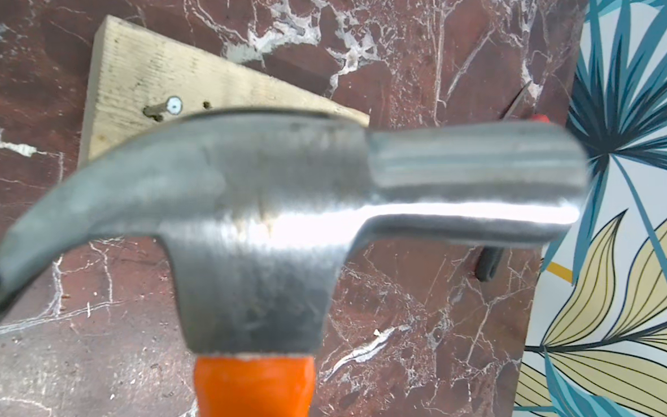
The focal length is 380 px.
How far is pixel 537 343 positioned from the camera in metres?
0.696

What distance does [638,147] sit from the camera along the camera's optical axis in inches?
25.61

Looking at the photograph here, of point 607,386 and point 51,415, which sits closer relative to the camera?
point 51,415

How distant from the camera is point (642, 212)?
2.086 feet

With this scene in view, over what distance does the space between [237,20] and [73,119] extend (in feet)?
0.440

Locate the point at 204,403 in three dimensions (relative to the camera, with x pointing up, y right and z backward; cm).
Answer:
(-3.3, -2.3, -6.5)

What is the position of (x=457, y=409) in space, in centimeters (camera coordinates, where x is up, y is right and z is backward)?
(-24.8, 15.4, -54.3)

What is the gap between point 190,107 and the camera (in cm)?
21.2

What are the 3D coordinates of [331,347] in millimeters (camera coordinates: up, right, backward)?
(-124, -5, -369)

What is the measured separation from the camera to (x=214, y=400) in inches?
2.55

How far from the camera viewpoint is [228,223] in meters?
0.052

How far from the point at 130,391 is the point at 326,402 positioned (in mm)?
196

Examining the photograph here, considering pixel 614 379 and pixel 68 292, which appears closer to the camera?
pixel 68 292

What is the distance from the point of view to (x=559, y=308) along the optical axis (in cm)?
68.3

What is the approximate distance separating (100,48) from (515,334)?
0.648 m

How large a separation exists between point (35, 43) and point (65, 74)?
20 millimetres

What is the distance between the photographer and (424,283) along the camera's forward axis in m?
0.464

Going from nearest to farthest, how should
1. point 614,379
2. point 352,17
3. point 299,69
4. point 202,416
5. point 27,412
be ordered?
1. point 202,416
2. point 27,412
3. point 299,69
4. point 352,17
5. point 614,379

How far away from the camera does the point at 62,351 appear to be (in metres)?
0.204

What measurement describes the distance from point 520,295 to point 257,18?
54.0 centimetres

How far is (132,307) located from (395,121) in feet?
0.960

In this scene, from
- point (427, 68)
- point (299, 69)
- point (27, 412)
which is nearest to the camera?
point (27, 412)

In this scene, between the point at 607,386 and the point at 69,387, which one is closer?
the point at 69,387
